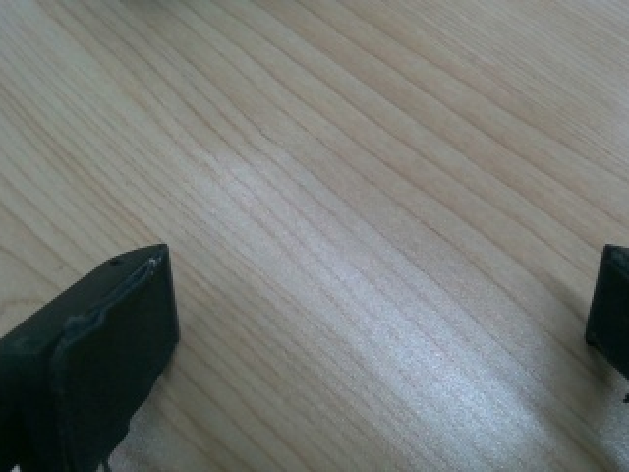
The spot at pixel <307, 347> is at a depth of 0.098 meters.
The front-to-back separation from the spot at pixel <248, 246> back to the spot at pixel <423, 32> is 0.031 meters.
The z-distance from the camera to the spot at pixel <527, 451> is 0.085 meters.
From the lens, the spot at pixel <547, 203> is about 0.109 meters away.
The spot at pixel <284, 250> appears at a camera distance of 0.109 meters.
